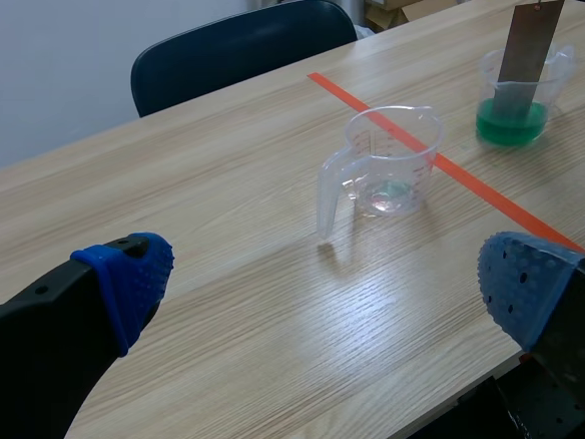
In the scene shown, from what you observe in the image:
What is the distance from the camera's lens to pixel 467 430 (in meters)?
0.45

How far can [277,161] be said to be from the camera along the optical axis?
1.690 ft

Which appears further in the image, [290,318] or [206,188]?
[206,188]

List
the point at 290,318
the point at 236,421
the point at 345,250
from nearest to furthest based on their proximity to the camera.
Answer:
the point at 236,421
the point at 290,318
the point at 345,250

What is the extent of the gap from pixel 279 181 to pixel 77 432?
320mm

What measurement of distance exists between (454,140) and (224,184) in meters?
0.29

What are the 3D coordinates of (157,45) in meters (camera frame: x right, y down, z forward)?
(-0.229, -0.296, 0.678)

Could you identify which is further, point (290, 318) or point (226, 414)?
point (290, 318)

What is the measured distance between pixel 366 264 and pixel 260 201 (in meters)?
0.15

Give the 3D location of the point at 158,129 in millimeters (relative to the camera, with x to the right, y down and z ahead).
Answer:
(-210, -140, 622)

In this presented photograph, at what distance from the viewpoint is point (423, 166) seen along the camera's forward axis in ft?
1.21

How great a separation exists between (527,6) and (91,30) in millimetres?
934

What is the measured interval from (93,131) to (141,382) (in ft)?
2.62

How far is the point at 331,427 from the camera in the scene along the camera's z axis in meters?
0.28

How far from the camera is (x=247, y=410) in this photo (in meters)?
0.29

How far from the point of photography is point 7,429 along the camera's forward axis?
0.07m

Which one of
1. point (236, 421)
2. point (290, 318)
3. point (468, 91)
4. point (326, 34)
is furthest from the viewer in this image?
point (326, 34)

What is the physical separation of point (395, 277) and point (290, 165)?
0.21m

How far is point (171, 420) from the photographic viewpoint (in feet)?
0.97

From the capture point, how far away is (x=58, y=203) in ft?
1.70

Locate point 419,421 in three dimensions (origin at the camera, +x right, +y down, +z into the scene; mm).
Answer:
(91, 145, 274)

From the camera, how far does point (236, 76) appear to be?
73.0 centimetres

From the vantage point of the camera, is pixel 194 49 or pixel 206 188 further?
pixel 194 49
